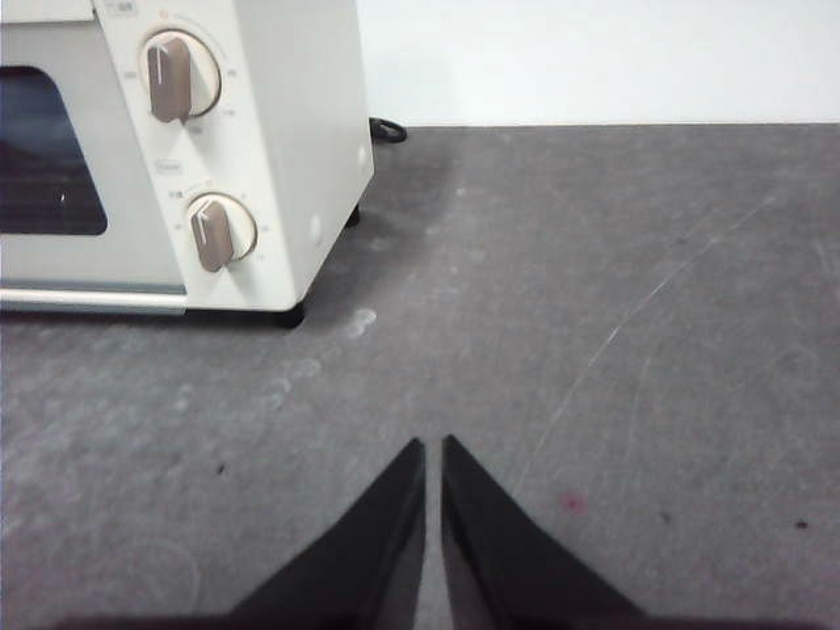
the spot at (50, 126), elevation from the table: 130 millimetres
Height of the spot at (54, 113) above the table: 136 millimetres
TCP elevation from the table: 116 millimetres
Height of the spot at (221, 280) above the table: 47 millimetres
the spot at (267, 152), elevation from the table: 118 millimetres
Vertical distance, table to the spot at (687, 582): 0 millimetres
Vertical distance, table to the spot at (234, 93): 146 millimetres
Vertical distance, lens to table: 210 millimetres
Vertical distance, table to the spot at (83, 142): 122 millimetres
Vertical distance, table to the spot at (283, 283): 45 millimetres
